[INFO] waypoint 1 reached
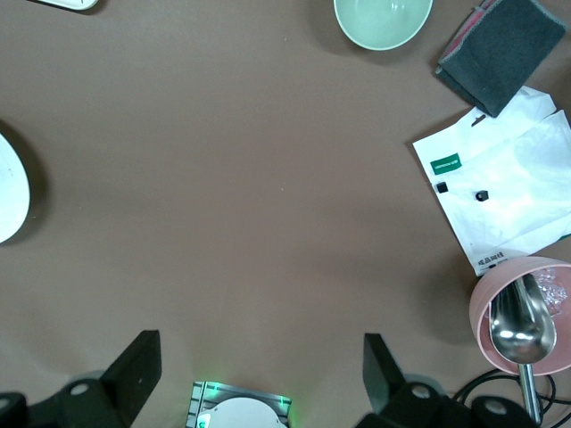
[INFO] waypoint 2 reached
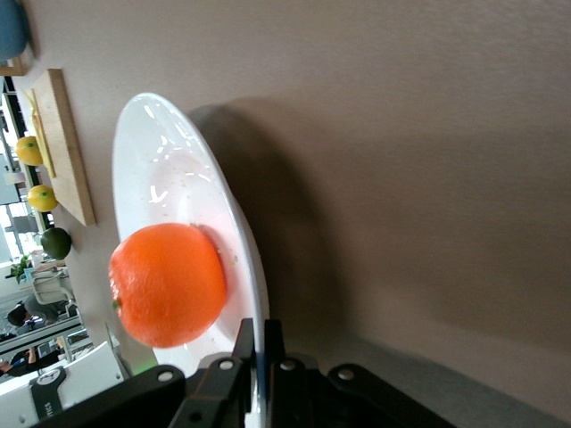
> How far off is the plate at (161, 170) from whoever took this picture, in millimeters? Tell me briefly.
225 mm.
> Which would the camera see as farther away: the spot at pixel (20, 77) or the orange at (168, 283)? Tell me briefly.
The spot at pixel (20, 77) is the more distant one.
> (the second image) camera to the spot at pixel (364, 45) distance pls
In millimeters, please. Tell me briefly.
About 115 mm from the camera.
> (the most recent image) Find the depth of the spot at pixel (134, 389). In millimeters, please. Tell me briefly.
About 103 mm from the camera.
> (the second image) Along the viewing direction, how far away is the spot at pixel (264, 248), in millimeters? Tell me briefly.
It's roughly 189 mm from the lens.
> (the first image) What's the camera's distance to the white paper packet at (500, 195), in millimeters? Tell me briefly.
540 mm.
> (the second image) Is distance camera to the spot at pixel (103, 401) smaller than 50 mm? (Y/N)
N
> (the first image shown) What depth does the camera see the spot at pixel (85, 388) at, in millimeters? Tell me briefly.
Looks like 106 mm.
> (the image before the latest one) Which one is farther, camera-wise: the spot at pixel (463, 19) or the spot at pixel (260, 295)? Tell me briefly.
That would be the spot at pixel (260, 295).
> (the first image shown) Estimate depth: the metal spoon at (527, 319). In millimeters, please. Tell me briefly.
Around 543 mm.
